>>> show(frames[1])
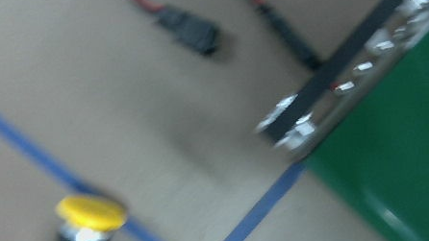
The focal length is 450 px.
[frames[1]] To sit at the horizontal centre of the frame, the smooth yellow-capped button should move right.
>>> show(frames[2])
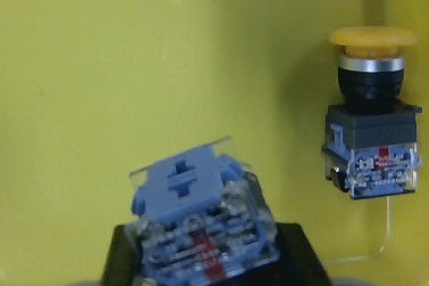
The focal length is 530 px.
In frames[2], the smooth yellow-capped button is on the right.
